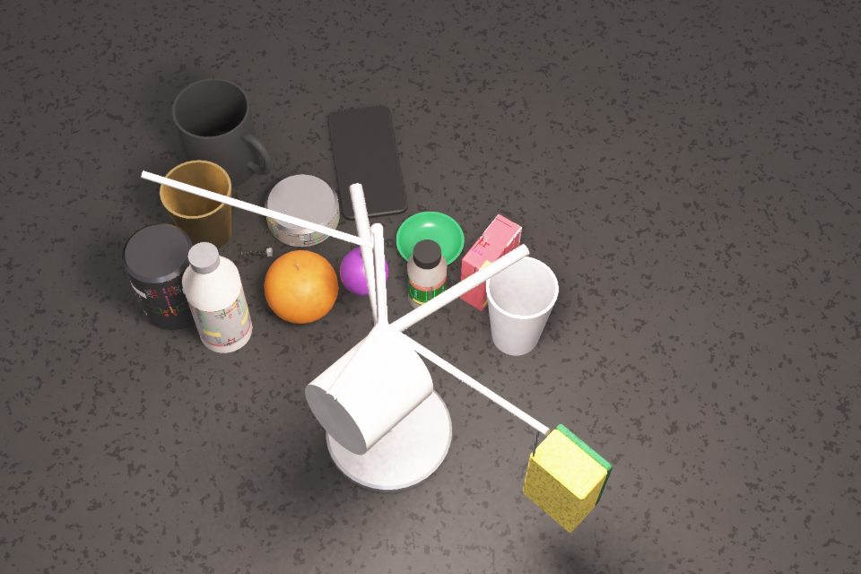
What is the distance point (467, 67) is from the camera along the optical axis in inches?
59.00

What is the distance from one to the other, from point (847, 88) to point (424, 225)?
0.576 m

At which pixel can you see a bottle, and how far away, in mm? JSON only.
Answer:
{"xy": [216, 300], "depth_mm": 1194}

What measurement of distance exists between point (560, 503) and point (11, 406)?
616 mm

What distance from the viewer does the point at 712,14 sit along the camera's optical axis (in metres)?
1.547

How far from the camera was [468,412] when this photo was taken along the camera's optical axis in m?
1.256

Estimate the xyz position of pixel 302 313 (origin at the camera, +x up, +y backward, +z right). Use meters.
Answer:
(-0.028, -1.261, -0.138)

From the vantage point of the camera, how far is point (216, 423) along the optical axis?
1.247m

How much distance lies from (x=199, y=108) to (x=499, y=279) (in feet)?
1.406

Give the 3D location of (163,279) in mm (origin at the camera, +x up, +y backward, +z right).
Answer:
(8, -1211, -276)

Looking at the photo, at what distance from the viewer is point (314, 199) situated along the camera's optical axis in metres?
1.351

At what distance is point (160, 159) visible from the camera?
1422mm

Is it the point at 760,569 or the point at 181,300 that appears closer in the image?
the point at 760,569

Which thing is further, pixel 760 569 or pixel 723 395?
pixel 723 395

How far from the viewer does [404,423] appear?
1233 mm

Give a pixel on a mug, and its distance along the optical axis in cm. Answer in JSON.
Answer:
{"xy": [216, 117], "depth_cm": 141.7}

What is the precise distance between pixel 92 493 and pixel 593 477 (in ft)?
1.770

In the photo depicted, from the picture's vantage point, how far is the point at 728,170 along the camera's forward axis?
1419mm

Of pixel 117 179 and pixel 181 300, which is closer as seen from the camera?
pixel 181 300
